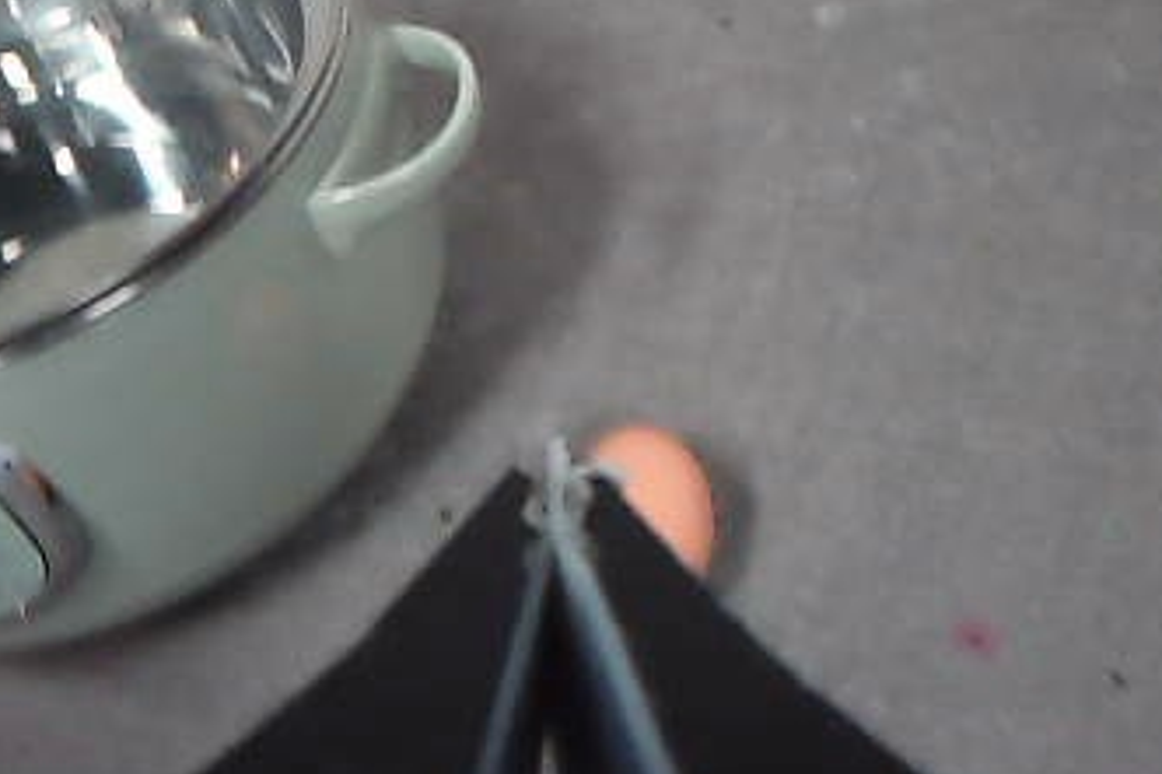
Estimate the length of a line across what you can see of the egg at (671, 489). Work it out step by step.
Physical span ~ 4.2 cm
Edge pixels: (618, 427), (716, 542)
Span in the image = sqrt((716 - 618)**2 + (542 - 427)**2) = 151 px
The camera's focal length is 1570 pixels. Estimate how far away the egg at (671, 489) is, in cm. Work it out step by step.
Depth = focal length * physical span / span in the image = 1570 * 4.2 / 151 = 43.7 cm
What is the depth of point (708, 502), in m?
0.438
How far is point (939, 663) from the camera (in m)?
0.422
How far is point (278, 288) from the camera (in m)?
0.411
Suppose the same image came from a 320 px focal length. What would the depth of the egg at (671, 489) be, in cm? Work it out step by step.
Depth = focal length * physical span / span in the image = 320 * 4.2 / 151 = 8.9 cm
